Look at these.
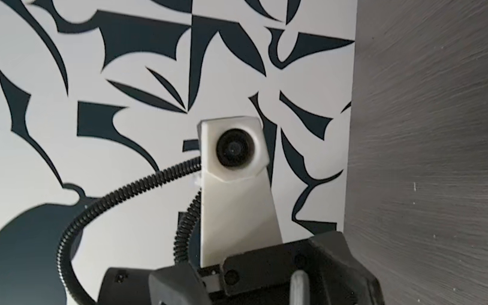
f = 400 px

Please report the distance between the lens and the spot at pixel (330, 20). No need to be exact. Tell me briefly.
77 cm from the camera.
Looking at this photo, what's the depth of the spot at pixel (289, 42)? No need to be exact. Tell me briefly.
Depth: 77 cm.
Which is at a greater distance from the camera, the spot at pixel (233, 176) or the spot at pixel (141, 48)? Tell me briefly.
The spot at pixel (141, 48).
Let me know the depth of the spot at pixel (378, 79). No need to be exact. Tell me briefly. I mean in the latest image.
I'd say 58 cm.
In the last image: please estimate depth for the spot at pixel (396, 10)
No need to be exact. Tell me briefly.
54 cm or so.
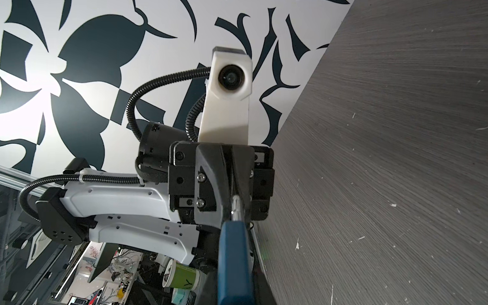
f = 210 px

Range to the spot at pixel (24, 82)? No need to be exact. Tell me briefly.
55 cm, roughly.
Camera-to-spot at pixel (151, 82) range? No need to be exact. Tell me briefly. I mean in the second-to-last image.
Roughly 74 cm from the viewpoint.
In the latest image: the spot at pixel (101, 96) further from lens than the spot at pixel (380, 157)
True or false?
True
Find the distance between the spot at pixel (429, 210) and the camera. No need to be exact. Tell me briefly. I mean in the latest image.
Approximately 24 cm.
